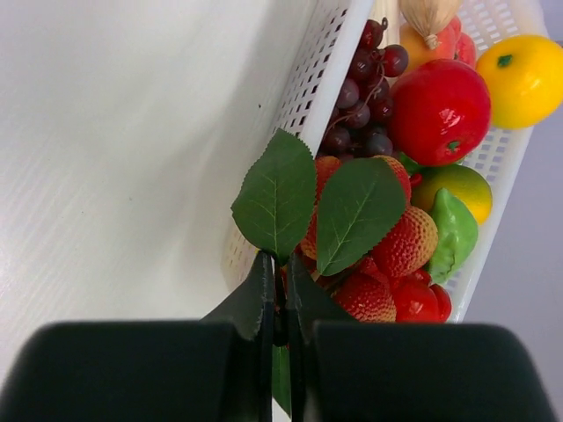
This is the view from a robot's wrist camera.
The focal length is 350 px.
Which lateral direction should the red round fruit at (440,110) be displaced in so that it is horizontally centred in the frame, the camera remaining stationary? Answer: left
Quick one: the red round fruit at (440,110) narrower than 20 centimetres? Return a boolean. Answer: true
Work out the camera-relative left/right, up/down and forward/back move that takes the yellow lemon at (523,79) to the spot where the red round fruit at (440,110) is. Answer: left by 9.0 centimetres, down by 3.9 centimetres, back by 4.3 centimetres
